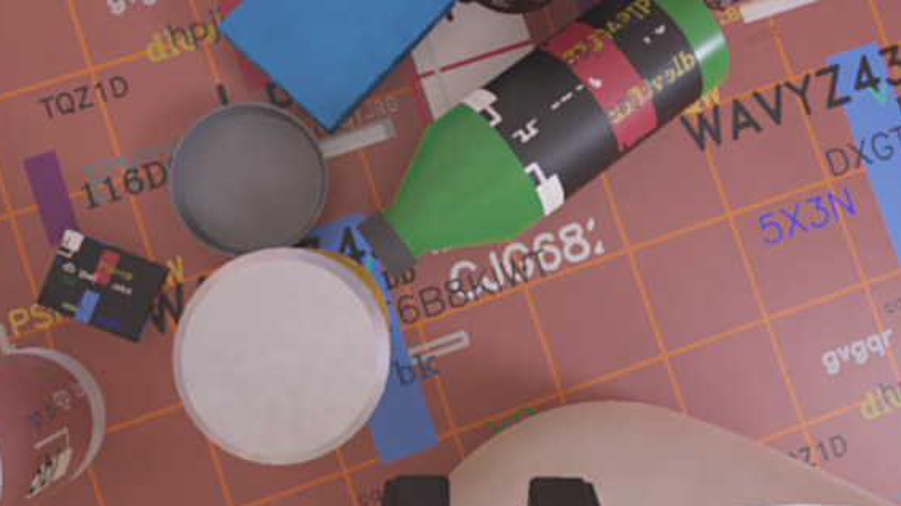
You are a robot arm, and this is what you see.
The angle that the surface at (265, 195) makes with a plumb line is 90 degrees.
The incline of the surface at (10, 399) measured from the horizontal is 90 degrees.
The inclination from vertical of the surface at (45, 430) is 0 degrees.
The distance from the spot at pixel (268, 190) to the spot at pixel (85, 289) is 3.8 inches.
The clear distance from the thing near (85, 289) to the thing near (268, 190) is 0.8 inches.
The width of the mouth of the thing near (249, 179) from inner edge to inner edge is 2.8 inches.
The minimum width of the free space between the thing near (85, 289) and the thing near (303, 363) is 1.4 inches.
